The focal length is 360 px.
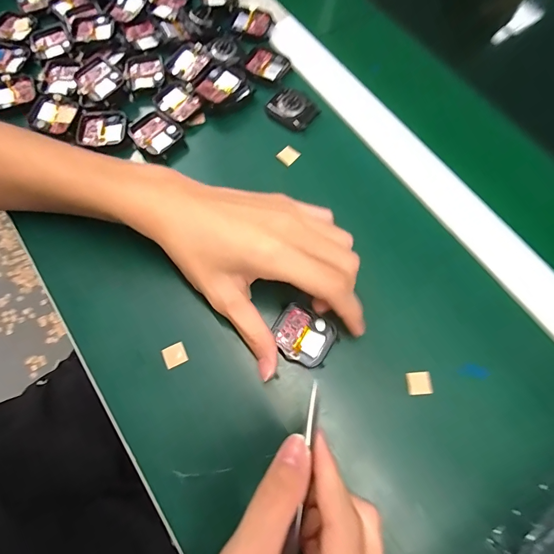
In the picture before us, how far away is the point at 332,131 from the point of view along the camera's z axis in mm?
333

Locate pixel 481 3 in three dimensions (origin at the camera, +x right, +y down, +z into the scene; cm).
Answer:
(56.4, -75.4, 99.0)

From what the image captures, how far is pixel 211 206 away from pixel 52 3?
321 mm

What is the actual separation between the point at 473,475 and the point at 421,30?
1235 millimetres

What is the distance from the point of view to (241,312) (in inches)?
9.71

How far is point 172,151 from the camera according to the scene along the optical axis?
12.68 inches

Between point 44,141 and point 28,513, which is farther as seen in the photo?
point 28,513

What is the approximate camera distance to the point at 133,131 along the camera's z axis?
32.1cm

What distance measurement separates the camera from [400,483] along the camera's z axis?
0.24 m

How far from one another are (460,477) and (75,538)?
334 mm

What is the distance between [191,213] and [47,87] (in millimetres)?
226

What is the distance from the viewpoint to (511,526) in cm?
22.8

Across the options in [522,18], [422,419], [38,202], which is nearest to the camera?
[422,419]

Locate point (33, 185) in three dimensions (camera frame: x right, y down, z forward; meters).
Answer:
(-0.177, -0.067, 0.261)

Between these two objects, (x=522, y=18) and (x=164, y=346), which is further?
(x=522, y=18)

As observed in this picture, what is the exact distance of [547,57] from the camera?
3.543 ft

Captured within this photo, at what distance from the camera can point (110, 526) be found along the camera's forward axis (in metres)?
0.34

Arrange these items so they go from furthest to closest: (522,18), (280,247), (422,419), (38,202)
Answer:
(522,18) → (38,202) → (422,419) → (280,247)

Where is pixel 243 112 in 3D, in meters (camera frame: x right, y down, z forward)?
(-0.032, -0.157, 0.341)

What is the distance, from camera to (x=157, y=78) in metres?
0.34

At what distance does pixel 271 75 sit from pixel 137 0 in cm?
17.5

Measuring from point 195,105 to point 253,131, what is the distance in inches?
2.28

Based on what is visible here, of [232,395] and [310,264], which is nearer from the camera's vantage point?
[310,264]
